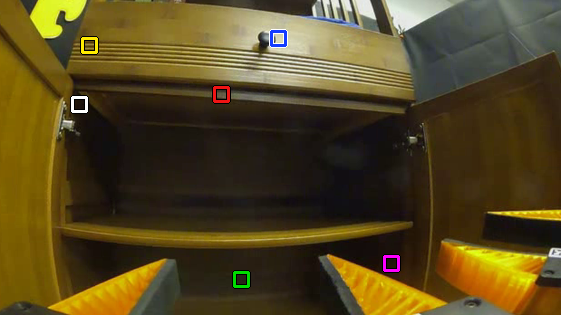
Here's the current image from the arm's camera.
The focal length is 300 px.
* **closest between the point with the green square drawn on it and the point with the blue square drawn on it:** The point with the blue square drawn on it
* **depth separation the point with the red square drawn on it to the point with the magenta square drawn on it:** 0.153 m
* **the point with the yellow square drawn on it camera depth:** 0.304 m
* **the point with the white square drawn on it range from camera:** 0.335 m
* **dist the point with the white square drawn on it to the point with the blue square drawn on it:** 0.316 m
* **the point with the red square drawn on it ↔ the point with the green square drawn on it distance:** 0.562 m
